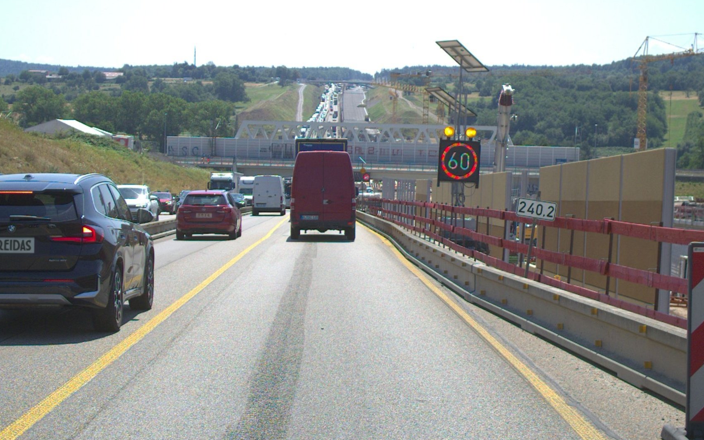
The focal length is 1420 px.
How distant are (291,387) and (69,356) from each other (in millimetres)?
2694

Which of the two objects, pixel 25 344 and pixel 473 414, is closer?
pixel 473 414

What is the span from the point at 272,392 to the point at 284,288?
1083 cm

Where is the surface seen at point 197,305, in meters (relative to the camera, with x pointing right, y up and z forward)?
(-1.96, -1.07, 17.96)

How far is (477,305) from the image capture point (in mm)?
18844

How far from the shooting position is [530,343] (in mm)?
14097

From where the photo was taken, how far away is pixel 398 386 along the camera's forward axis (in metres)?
11.0

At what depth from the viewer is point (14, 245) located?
518 inches

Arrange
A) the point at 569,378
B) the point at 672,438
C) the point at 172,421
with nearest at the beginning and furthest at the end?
the point at 672,438 < the point at 172,421 < the point at 569,378

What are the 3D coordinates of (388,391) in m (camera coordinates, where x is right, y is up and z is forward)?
(0.28, -1.30, 10.89)

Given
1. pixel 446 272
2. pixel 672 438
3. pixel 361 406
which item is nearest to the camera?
pixel 672 438

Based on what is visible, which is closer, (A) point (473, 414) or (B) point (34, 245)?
(A) point (473, 414)

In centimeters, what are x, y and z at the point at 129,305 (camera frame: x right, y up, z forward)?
(-232, -89, 1484)

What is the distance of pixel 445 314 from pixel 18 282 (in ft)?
19.6

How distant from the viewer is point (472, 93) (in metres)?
47.2

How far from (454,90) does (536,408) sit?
3818 centimetres

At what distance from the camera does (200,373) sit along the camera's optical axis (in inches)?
455

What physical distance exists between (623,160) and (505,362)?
28.4 meters

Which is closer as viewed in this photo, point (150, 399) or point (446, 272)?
point (150, 399)

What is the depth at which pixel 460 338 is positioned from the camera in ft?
47.8

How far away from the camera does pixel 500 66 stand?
47.4m

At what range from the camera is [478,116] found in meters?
46.9

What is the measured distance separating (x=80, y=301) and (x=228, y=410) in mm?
3882
